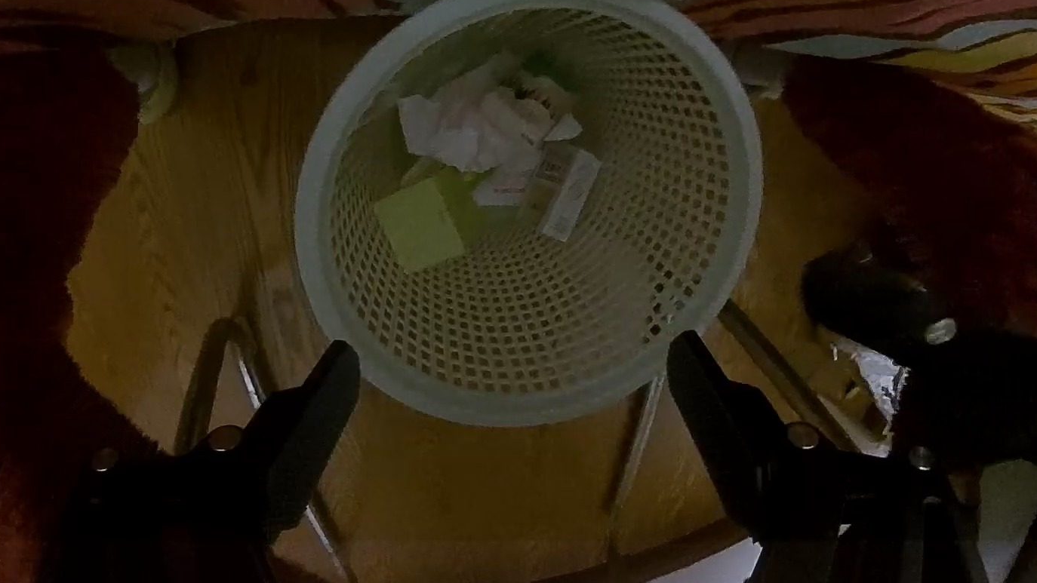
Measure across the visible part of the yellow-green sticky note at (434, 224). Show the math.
Actual size ≈ 5.4 cm
Edge pixels: (416, 183), (450, 257)
Apparent size = √((450 - 416)² + (257 - 183)²) = 81 px
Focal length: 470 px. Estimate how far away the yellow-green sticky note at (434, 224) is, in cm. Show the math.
Depth = focal length × actual size / apparent size = 470 × 5.4 / 81 = 31.3 cm
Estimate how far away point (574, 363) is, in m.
0.297
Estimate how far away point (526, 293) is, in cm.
35.1
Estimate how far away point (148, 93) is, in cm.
28.4
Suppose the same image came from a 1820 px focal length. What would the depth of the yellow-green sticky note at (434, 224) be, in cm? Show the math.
Depth = focal length × actual size / apparent size = 1820 × 5.4 / 81 = 121.3 cm
